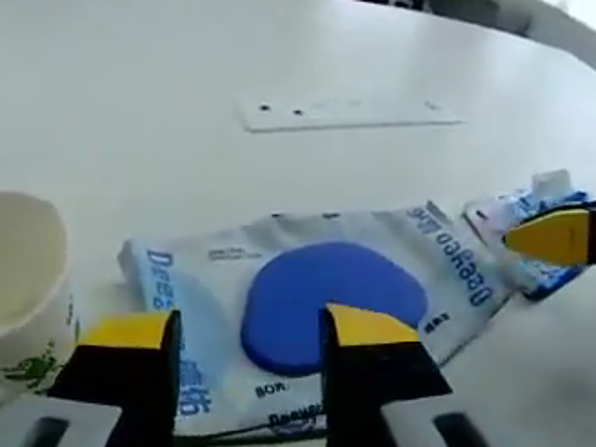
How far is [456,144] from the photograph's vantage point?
408mm

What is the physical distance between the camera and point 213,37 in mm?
497

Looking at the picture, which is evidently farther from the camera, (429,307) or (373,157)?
(373,157)

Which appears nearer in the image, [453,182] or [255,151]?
[255,151]

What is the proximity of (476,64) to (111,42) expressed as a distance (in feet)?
2.260

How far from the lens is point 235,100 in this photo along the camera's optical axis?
0.372 meters

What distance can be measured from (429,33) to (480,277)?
0.759 m

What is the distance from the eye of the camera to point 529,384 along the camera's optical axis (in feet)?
0.673

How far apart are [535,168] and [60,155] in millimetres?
510

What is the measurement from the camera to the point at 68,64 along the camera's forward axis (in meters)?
0.364

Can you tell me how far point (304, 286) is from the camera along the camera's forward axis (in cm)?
21.3

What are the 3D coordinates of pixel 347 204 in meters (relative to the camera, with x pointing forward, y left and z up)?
(0.295, -0.038, 0.014)

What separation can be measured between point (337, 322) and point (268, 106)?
0.309 m

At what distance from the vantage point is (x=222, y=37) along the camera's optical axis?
1.651 feet

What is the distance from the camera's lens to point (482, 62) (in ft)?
2.359

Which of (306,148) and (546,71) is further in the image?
(546,71)

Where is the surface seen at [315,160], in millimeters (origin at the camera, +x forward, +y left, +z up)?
(326, -15, 53)
